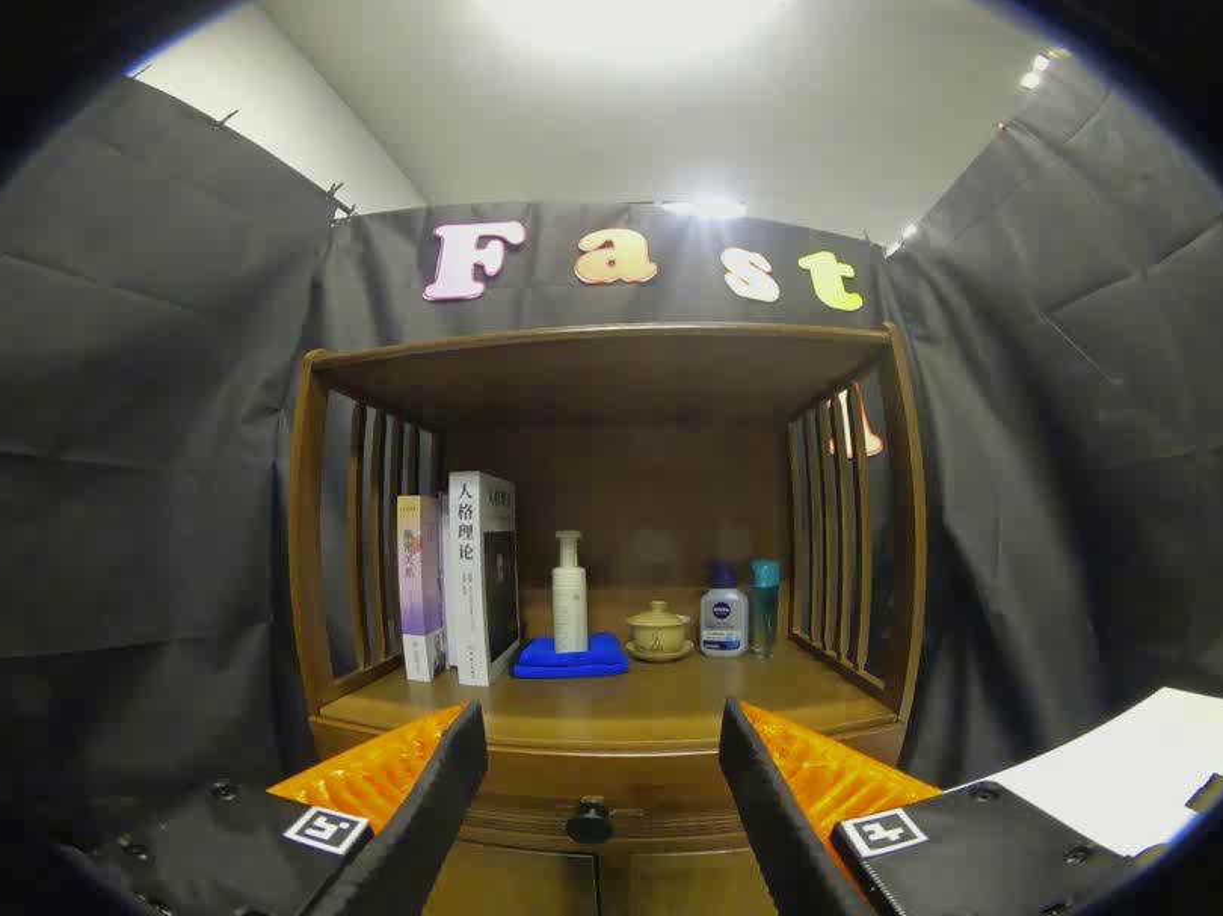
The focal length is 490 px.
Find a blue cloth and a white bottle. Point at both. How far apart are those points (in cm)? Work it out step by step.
Blue cloth: at (600, 661), depth ≈ 54.6 cm
White bottle: at (566, 578), depth ≈ 60.9 cm
Offset across the image ≈ 11.1 cm
Depth offset = 60.9 - 54.6 = 6.3 cm
Total distance = √(offset across the image² + depth offset²) = √(11.1² + 6.3²) = 12.8 cm
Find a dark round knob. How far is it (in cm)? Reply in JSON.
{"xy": [586, 827], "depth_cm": 30.2}
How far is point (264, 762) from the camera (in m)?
0.665
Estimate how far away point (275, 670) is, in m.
0.775
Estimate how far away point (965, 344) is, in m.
1.027
